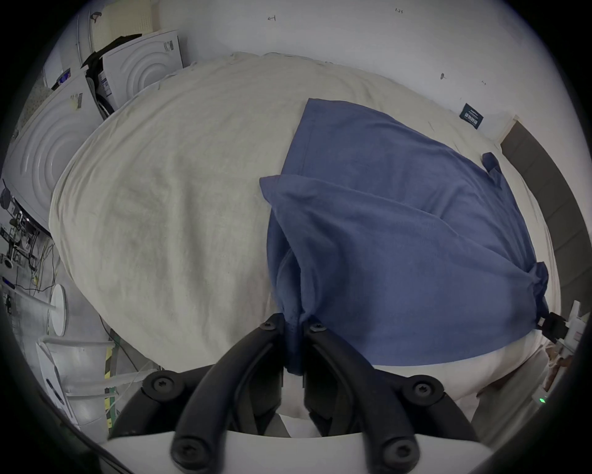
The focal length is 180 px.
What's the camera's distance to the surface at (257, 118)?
Around 8.1 in.
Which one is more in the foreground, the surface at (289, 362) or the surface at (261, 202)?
Closer: the surface at (289, 362)
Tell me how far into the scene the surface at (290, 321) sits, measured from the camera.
Its depth is about 3.9 in.
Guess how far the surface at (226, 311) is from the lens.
I'd estimate 4.3 in.
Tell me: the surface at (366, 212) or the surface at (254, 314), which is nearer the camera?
Closer: the surface at (254, 314)
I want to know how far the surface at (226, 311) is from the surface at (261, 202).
Roughly 3.6 in.
